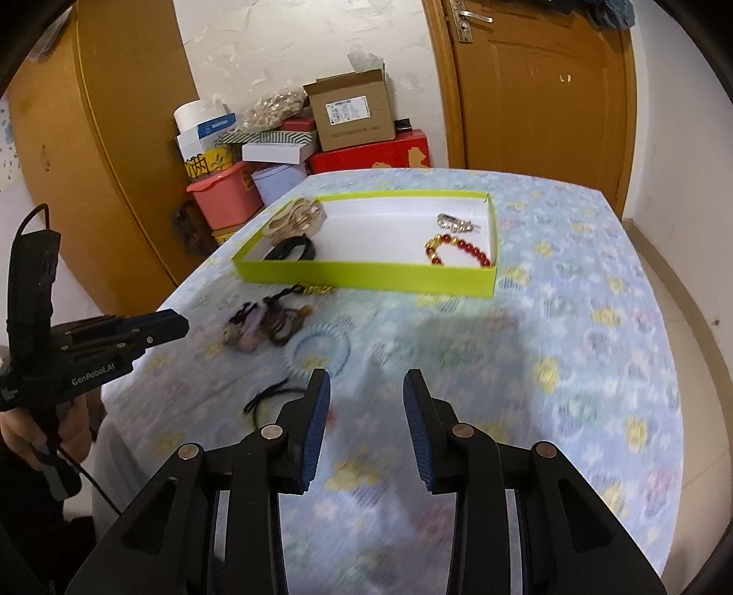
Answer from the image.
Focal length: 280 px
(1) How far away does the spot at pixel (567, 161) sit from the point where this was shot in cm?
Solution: Its depth is about 80.3 centimetres.
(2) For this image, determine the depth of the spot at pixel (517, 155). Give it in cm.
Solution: Approximately 84.3 centimetres.
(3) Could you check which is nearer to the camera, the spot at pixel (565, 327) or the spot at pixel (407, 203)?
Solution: Going with the spot at pixel (565, 327).
